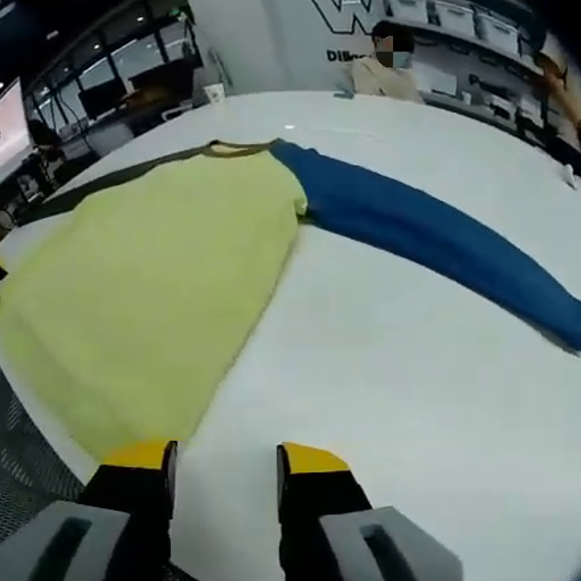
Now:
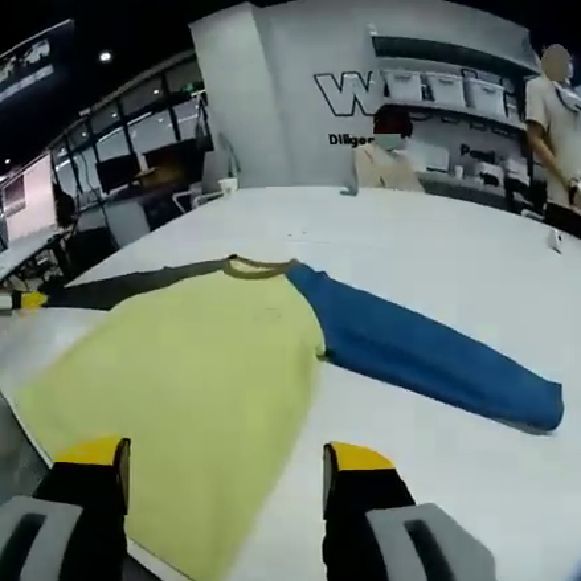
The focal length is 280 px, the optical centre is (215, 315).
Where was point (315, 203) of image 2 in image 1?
[307, 102]
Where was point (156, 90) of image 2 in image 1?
[140, 18]
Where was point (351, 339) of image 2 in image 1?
[339, 204]
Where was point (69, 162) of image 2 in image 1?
[52, 98]
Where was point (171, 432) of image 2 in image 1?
[127, 308]
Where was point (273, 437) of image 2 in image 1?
[242, 304]
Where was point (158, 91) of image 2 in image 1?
[141, 19]
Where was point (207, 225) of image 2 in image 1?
[191, 126]
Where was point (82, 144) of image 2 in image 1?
[64, 79]
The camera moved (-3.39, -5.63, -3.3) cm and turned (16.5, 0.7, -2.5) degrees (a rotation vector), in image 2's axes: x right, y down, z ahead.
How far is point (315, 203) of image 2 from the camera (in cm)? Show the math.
In image 1: (307, 102)
Lens distortion: too large to triangulate
Depth ~ 79.5 cm
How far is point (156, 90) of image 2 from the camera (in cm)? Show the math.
In image 1: (140, 18)
Lens distortion: too large to triangulate
Depth ~ 299.0 cm
